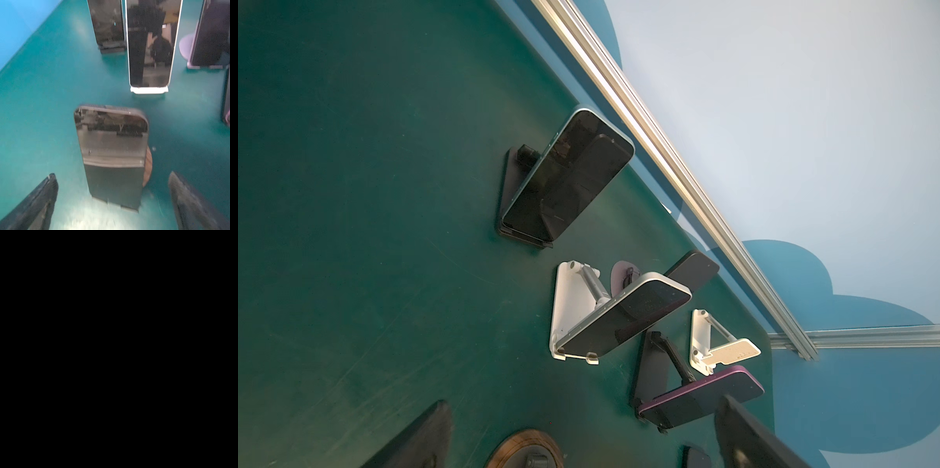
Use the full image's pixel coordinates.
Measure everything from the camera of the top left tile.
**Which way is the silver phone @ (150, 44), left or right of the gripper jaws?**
right

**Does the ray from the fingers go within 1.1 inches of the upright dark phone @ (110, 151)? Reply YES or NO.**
YES

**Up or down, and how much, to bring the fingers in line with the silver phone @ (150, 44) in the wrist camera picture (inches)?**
up: 3.0

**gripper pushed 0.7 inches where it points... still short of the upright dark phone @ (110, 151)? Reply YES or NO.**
YES

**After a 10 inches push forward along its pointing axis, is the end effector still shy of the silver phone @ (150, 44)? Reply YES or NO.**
NO

